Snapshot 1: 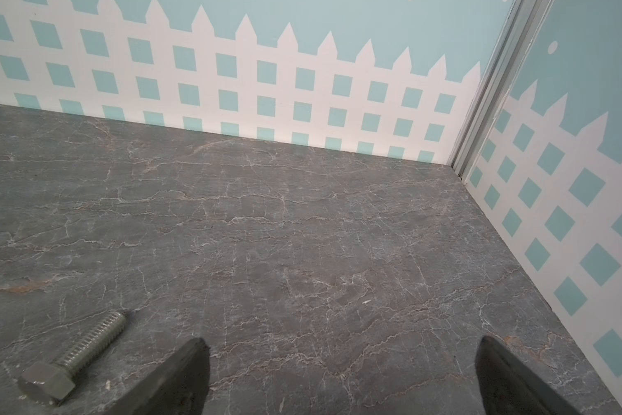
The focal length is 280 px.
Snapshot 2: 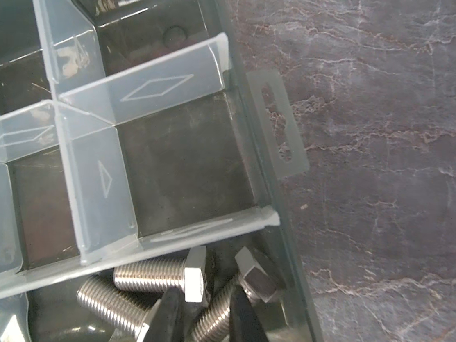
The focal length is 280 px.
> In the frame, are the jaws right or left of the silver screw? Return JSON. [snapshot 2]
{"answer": "right"}
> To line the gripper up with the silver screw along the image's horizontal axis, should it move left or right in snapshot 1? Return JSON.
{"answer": "left"}
